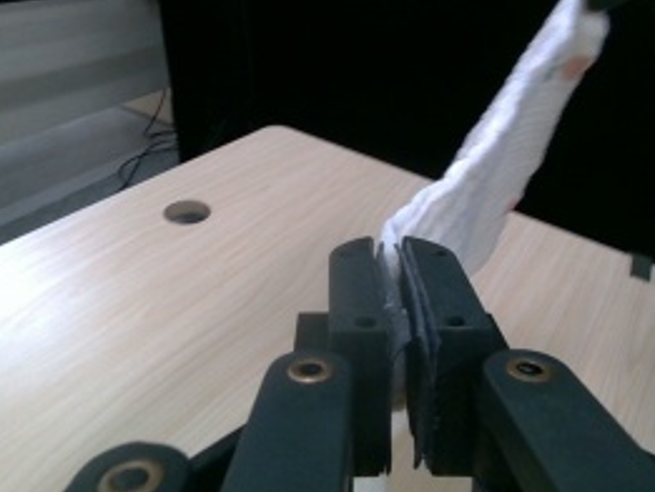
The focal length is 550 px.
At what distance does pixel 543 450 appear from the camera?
0.184 feet

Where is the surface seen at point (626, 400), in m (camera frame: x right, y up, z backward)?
(0.236, -0.122, -0.423)

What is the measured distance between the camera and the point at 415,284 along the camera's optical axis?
9.2 cm

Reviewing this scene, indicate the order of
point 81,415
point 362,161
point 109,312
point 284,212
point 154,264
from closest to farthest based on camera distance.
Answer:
point 81,415 < point 109,312 < point 154,264 < point 284,212 < point 362,161

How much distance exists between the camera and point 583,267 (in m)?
0.564

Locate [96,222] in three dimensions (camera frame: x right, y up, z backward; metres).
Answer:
(-0.236, 0.024, -0.560)

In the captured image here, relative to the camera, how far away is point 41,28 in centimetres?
149.7

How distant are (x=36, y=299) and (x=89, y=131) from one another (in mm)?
1716

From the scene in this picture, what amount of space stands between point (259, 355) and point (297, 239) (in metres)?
0.162

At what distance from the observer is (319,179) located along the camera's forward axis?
2.201 feet

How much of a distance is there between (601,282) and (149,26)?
168.7 cm

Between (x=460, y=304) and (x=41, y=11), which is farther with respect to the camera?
(x=41, y=11)

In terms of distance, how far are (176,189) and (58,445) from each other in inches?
13.06

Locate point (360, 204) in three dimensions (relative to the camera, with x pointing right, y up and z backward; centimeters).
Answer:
(3.8, 4.8, -63.2)

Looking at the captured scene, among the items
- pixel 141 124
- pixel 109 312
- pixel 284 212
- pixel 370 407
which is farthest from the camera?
pixel 141 124

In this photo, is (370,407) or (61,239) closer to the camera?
(370,407)

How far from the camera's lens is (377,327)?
7.8 cm

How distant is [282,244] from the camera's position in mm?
556

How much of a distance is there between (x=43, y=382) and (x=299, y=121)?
102.5 cm

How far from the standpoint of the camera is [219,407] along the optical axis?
1.276 feet

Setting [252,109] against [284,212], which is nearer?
[284,212]

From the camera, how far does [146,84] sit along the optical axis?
1867 millimetres
